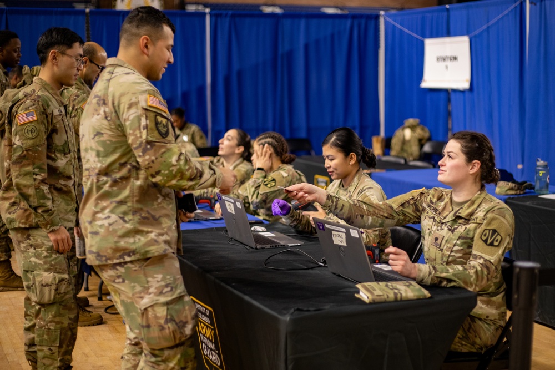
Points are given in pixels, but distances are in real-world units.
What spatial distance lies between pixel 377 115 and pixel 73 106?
20.7 ft

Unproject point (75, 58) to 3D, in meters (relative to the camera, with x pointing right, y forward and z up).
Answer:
(-0.93, 2.95, 0.58)

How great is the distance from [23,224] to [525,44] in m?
6.05

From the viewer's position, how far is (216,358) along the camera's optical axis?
2643 mm

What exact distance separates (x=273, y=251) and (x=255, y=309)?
75cm

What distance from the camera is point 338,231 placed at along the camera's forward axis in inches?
89.1

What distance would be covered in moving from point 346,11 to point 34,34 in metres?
4.62

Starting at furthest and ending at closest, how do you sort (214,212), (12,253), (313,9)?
(313,9)
(12,253)
(214,212)

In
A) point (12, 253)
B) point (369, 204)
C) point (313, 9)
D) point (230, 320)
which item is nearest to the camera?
point (230, 320)

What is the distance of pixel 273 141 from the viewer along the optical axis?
14.3ft

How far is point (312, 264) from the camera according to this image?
261 cm

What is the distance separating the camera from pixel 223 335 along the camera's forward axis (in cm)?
250

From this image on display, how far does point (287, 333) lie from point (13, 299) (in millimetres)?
3355

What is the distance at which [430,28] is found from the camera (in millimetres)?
8617

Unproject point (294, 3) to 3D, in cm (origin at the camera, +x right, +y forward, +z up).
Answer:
(26, 970, 275)

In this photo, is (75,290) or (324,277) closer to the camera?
(324,277)

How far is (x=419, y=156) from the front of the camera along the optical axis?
8547 millimetres

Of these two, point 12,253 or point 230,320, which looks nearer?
point 230,320

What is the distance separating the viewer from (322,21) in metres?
9.12

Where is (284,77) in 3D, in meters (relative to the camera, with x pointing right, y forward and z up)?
(0.10, 9.03, 1.52)

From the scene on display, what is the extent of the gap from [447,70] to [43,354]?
6.73 meters

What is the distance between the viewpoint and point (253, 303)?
2.12 m

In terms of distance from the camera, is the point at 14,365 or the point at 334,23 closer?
the point at 14,365
